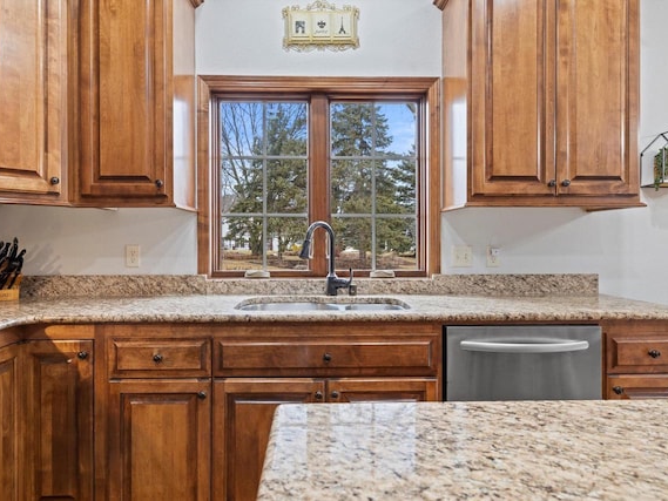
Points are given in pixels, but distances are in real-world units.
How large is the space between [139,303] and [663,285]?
2.74 metres

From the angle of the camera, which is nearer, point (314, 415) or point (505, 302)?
point (314, 415)

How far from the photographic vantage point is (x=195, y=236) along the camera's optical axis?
251 cm

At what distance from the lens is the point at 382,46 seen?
100 inches

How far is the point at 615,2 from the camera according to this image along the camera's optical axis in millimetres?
2150

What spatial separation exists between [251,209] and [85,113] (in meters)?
0.94

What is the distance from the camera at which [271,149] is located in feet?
8.63

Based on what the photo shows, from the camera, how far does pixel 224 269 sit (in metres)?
2.62

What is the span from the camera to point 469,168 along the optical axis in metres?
2.17

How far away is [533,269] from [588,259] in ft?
1.01

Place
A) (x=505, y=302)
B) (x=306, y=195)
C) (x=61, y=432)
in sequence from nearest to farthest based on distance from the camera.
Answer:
(x=61, y=432)
(x=505, y=302)
(x=306, y=195)

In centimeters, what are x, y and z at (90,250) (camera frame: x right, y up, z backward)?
(-128, 0, -245)

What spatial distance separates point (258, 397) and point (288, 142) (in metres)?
1.43

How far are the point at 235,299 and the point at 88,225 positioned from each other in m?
0.90

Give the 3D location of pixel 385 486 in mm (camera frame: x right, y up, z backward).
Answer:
(59, -271, -540)

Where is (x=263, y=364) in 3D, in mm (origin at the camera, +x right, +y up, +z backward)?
(-278, -449, -1842)

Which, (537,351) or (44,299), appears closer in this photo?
(537,351)

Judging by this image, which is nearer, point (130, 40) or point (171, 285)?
point (130, 40)

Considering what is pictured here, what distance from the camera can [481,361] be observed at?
1876mm

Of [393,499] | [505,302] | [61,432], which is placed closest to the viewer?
[393,499]

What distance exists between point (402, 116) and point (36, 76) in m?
1.78

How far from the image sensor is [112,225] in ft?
8.08

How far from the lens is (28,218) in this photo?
242cm
